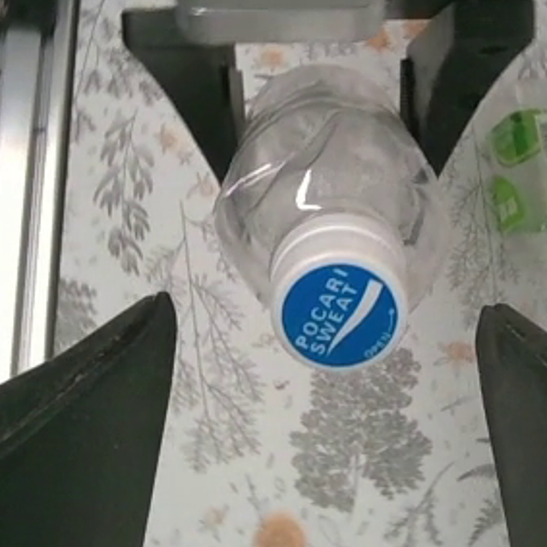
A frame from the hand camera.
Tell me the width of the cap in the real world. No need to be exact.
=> A gripper closing on the cap needs an opening of about 27 mm.
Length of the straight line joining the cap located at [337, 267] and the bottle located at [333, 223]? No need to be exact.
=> From the cap located at [337, 267] to the bottle located at [333, 223] it is 14 mm.
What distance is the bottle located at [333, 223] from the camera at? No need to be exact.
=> The bottle located at [333, 223] sits 166 mm from the camera.
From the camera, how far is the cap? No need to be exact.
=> Relative to the camera, the cap sits at a depth of 156 mm.
